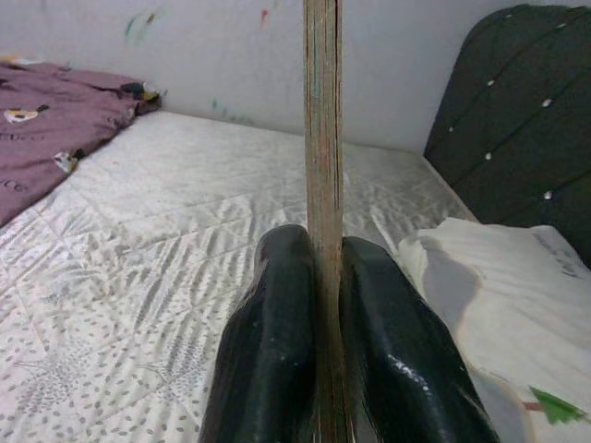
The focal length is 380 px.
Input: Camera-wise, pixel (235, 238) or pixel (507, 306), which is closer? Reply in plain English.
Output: Pretty sure it's pixel (507, 306).
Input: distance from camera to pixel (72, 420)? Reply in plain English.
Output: It's 43.3 centimeters away.
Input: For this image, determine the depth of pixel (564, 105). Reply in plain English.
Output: Depth: 83.8 centimeters.
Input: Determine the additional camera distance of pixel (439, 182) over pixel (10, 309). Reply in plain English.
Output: It's 74.4 centimeters farther away.
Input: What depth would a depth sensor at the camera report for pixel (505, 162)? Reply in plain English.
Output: Estimated at 100.3 centimeters.
